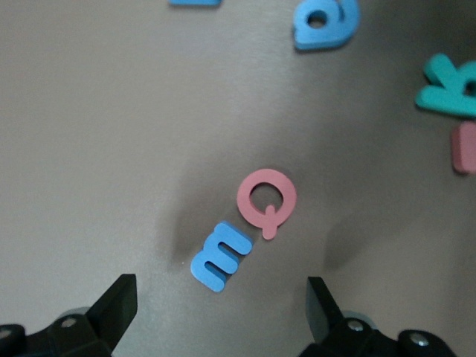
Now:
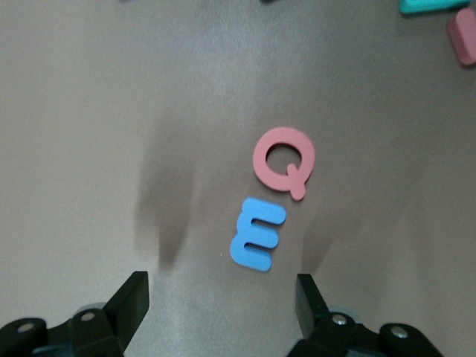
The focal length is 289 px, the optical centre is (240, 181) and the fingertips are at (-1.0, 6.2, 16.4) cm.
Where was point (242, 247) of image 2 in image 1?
[203, 264]
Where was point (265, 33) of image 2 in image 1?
[289, 79]
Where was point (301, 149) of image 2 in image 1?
[284, 195]
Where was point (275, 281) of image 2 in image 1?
[224, 302]
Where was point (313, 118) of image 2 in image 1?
[305, 170]
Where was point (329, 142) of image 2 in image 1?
[312, 196]
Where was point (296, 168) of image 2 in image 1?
[274, 210]
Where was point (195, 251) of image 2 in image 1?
[161, 251]
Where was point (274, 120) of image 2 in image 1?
[270, 159]
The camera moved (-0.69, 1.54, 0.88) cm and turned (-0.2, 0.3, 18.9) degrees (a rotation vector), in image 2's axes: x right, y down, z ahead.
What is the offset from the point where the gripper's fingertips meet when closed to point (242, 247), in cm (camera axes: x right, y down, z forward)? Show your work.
Same point in image 1: (203, 264)
Lens distortion: small
With the camera's turn undone = (203, 264) rotated by (0.2, -0.3, -18.9) degrees = (230, 271)
Disparity in y = 271 - 247 = 24 px
Pixels from centre = 271 - 181 = 90 px
Depth = (focal length · move down - pixels from centre · move ahead) / disparity = (289 · 1.54 - 90 · 0.88) / 24 = (445.06 - 79.2) / 24 = 365.86 / 24 = 15.2 cm
Right of the camera = (x - centre x) · depth / focal length = (242 - 240) · 15.2 / 289 = 0.1 cm
Down from the camera = (y - centre y) · depth / focal length = (247 - 181) · 15.2 / 289 = 3.5 cm
From the fingertips = (right, down, depth) - fingertips = (0.1, 3.5, 15.2) - (-1.0, 6.2, 16.4) = (1.1, -2.7, -1.2) cm
Is that point where the fingertips would close? no
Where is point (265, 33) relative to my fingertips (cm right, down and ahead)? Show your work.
Same point in image 1: (289, 79)
Lens distortion: small
With the camera's turn undone = (289, 79) rotated by (0.2, -0.3, -18.9) degrees = (252, 68)
Disparity in y = 68 - 33 = 35 px
Pixels from centre = 68 - 181 = -113 px
Depth = (focal length · move down - pixels from centre · move ahead) / disparity = (289 · 1.54 - (-113) · 0.88) / 35 = (445.06 - (-99.44)) / 35 = 544.5 / 35 = 15.6 cm
Right of the camera = (x - centre x) · depth / focal length = (265 - 240) · 15.6 / 289 = 1.3 cm
Down from the camera = (y - centre y) · depth / focal length = (33 - 181) · 15.6 / 289 = -8.0 cm
From the fingertips = (right, down, depth) - fingertips = (1.3, -8.0, 15.6) - (-1.0, 6.2, 16.4) = (2.3, -14.2, -0.8) cm
Is that point where the fingertips would close? no
